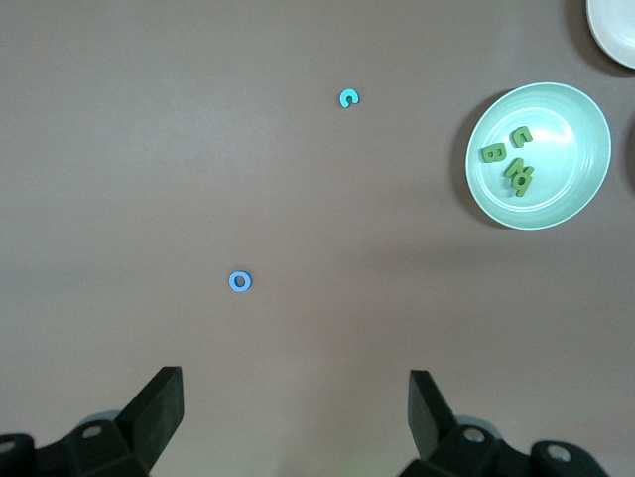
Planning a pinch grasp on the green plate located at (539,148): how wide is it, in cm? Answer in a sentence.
In reality, the green plate located at (539,148) is 19.7 centimetres wide.
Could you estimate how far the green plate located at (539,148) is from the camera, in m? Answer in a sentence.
In this image, the depth of the green plate located at (539,148) is roughly 0.542 metres.
